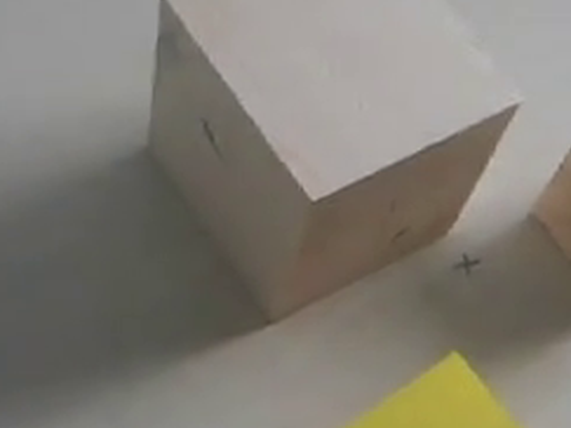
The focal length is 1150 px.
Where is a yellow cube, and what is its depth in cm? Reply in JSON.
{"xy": [440, 422], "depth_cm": 31.1}
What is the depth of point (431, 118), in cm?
33.8
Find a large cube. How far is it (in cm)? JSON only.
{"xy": [330, 111], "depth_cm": 33.0}
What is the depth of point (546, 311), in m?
0.411
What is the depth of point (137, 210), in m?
0.387
